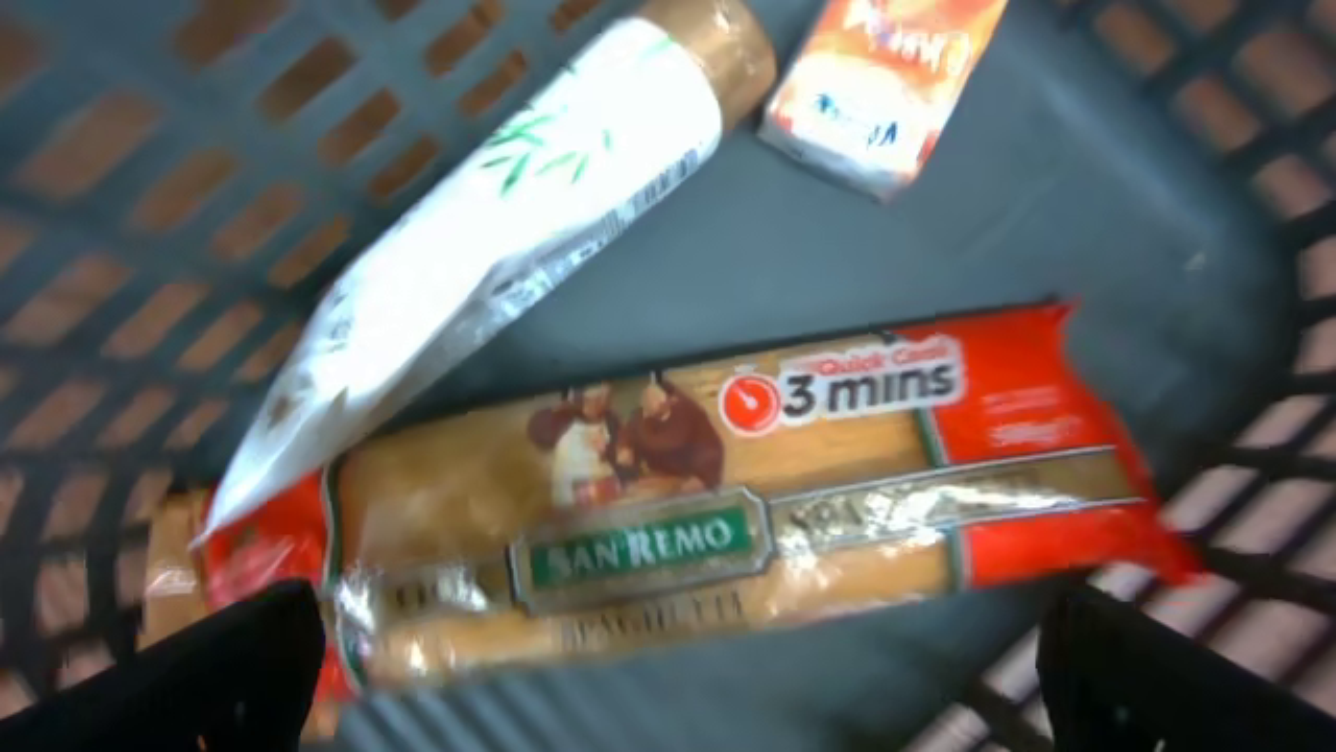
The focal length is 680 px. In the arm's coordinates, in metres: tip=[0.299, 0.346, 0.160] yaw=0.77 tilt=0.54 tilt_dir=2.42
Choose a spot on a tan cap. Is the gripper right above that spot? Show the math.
Tan cap: pixel (712, 34)
Spot straight below the gripper: (682, 523)
Error right in the image ≈ 0.008 m
Error up in the image ≈ 0.147 m
Image right, in the arm's axes = (cos(yaw), sin(yaw)) = (cos(0.77), sin(0.77)) = (0.718, 0.696)
Image up, in the arm's axes = (-sin(yaw), cos(yaw)) = (-0.696, 0.718)
Move = error right × image right + error up × image up = 0.008 × (0.718, 0.696) + 0.147 × (-0.696, 0.718) = (-0.097, 0.111) m
Target = tip + move = (0.299, 0.346) + (-0.097, 0.111) = (0.202, 0.457) m
Distance to move = √((-0.097)² + 0.111²) = 0.147 m
Lined up (within 0.02 m)? 0.147 ≥ 0.02, so no
